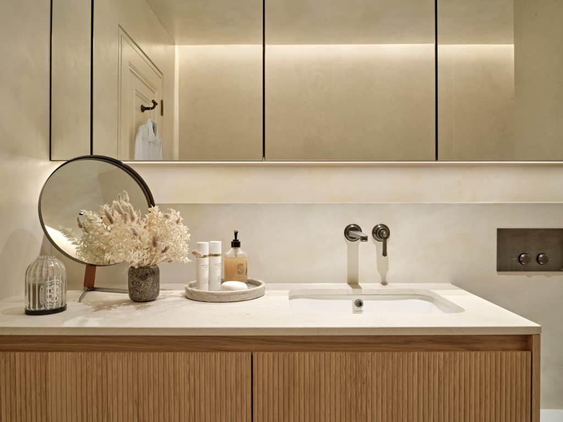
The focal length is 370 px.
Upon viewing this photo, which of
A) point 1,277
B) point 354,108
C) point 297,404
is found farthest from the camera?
point 354,108

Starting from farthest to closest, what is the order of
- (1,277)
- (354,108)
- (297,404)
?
(354,108) > (1,277) > (297,404)

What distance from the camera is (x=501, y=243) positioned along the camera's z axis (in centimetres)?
139

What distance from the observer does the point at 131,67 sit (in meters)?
1.36

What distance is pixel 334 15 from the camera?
4.46 ft

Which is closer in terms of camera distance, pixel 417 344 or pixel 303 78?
pixel 417 344

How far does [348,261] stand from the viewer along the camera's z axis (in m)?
1.39

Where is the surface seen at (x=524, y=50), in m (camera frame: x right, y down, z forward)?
(0.88, -0.58, 1.35)

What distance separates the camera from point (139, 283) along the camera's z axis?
3.59ft

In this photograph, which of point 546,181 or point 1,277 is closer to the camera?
point 1,277

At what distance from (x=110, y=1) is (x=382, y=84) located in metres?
1.04

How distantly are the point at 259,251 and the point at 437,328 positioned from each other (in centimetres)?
70

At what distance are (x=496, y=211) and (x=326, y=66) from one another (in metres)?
0.83

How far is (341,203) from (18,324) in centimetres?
103

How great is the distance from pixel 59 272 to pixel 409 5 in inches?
57.5

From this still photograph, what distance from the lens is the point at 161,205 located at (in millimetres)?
1380

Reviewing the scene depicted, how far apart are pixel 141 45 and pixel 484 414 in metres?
1.55

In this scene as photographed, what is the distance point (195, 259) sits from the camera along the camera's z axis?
139cm

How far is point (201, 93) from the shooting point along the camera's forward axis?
1362 millimetres

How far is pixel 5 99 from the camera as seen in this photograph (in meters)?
1.10

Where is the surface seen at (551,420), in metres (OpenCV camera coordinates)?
(0.98, 0.76, 1.36)

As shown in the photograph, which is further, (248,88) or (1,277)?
(248,88)

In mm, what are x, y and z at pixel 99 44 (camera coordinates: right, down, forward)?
(-668, -614, 1368)
